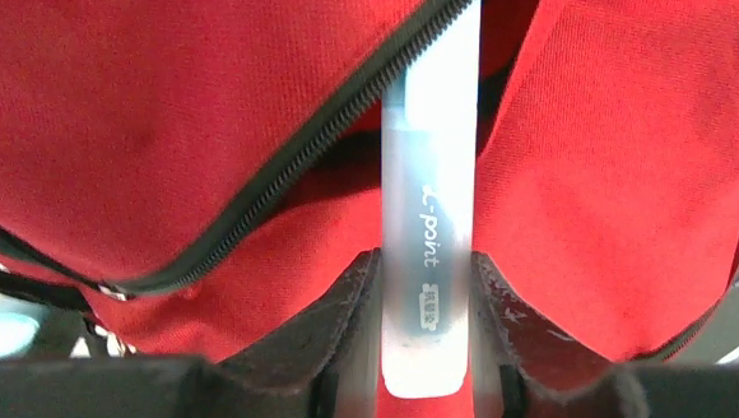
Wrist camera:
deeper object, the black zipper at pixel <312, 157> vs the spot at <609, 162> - The spot at <609, 162>.
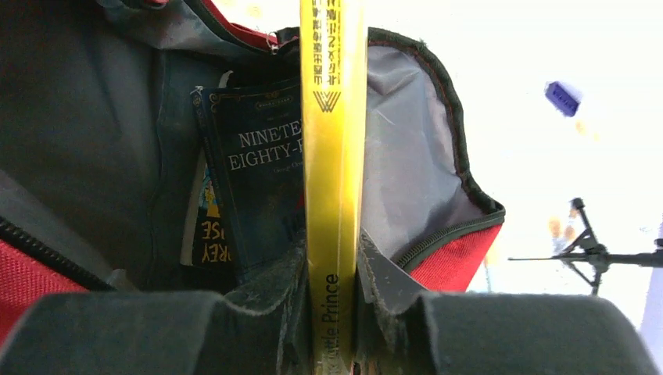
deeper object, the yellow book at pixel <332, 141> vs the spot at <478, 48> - The spot at <478, 48>.
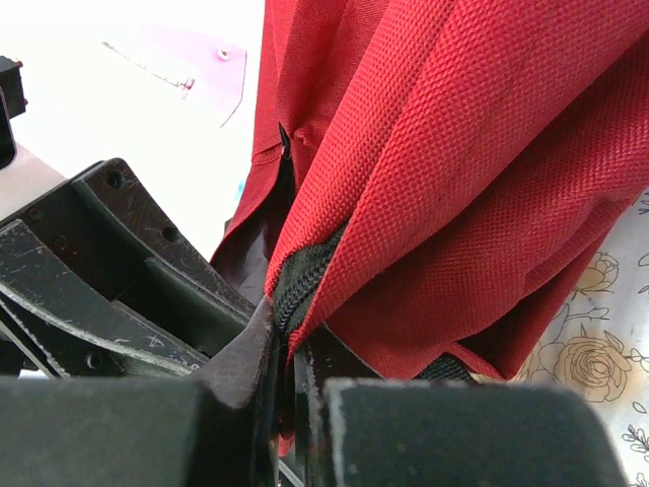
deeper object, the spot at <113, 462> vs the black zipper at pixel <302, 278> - The black zipper at pixel <302, 278>.
